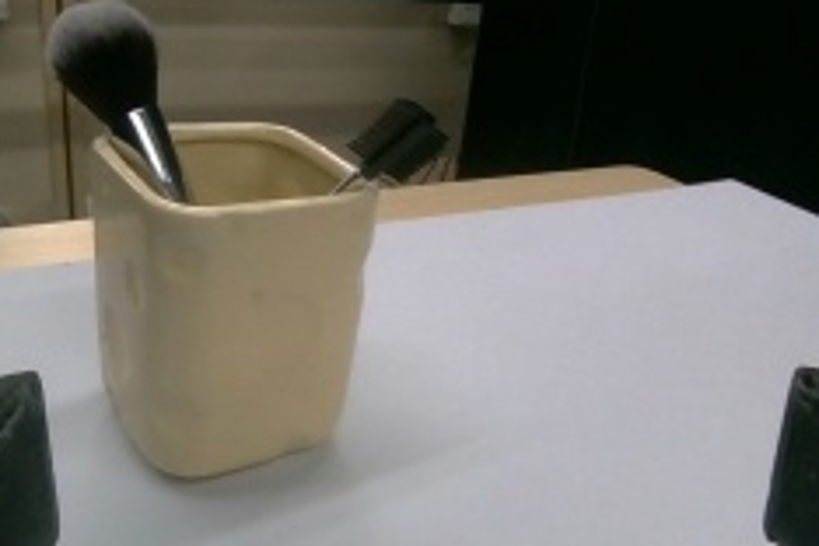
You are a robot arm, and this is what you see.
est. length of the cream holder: 5.1 in
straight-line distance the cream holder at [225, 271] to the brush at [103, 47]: 3.4 in
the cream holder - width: 3.7 in
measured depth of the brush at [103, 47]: 9.5 in
